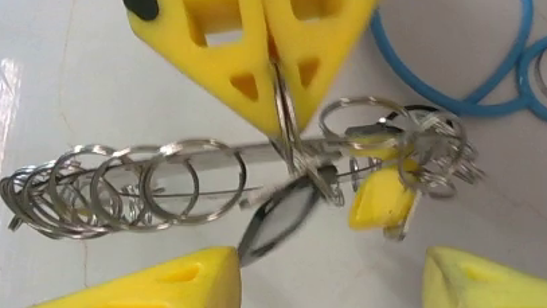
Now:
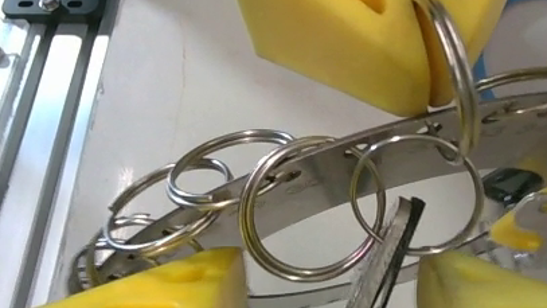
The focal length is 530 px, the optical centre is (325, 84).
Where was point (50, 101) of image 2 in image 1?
out of view
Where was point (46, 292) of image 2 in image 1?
out of view
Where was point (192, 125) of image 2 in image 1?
[84, 44]
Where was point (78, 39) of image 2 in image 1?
out of view
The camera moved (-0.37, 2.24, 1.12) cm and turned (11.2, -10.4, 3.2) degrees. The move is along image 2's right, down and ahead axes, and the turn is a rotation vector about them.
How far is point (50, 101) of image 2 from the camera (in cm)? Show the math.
Same point in image 1: out of view, so can't triangulate
Estimated depth ≈ 34.5 cm
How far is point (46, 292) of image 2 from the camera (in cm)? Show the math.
Same point in image 1: out of view, so can't triangulate
Estimated depth ≈ 28.2 cm
